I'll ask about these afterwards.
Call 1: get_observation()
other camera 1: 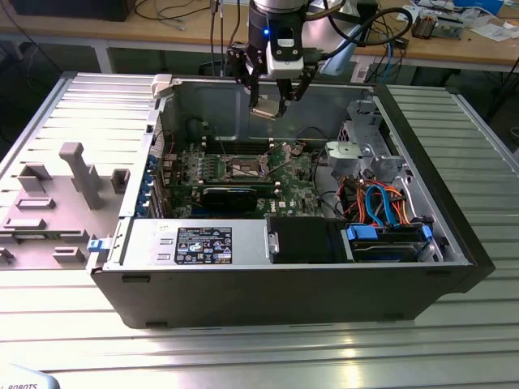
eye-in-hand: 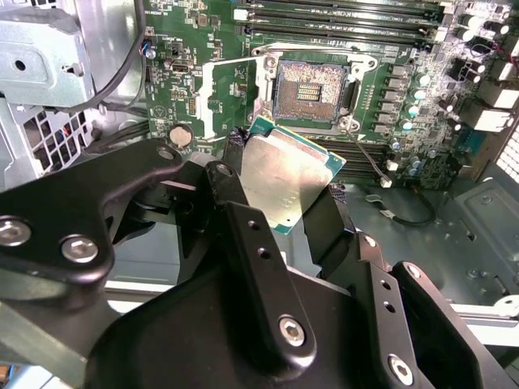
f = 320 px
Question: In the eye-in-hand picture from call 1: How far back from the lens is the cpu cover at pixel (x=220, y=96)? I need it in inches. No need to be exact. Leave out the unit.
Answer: 11

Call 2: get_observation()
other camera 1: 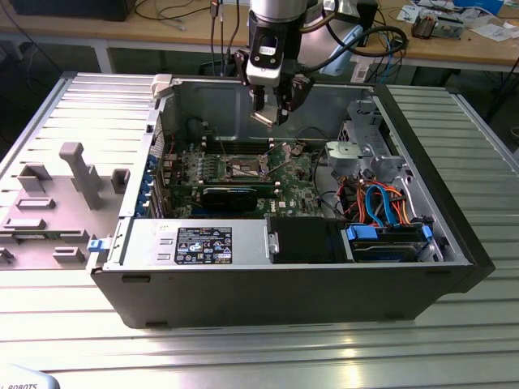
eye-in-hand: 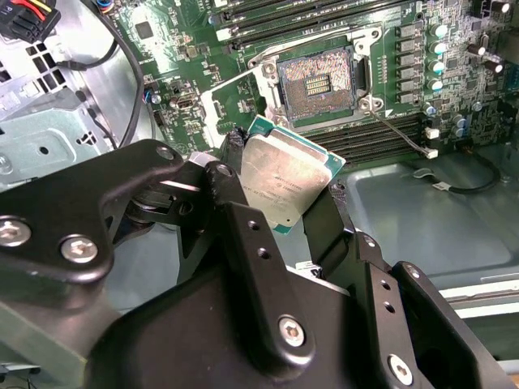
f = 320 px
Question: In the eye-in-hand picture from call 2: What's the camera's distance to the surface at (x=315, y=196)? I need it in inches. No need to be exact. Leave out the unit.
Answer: 6

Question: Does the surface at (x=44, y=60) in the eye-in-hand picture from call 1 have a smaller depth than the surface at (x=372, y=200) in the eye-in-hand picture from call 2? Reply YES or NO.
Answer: YES

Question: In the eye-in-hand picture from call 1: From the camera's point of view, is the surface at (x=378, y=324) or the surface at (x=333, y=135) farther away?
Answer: surface at (x=333, y=135)

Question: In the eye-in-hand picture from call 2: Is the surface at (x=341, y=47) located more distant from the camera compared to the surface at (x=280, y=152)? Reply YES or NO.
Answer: YES

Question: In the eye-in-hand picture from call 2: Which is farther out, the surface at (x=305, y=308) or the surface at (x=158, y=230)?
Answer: surface at (x=158, y=230)

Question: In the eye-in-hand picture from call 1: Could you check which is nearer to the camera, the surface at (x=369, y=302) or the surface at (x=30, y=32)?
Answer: surface at (x=369, y=302)

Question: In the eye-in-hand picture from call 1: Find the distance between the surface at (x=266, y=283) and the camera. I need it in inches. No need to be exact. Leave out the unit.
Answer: 3

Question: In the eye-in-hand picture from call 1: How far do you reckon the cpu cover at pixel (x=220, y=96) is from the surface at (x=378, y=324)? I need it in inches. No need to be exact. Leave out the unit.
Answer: 10

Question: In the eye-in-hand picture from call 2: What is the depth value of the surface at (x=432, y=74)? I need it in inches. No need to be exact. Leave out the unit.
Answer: 10

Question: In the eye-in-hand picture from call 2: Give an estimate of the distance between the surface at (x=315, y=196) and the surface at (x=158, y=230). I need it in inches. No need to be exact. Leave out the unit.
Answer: 8

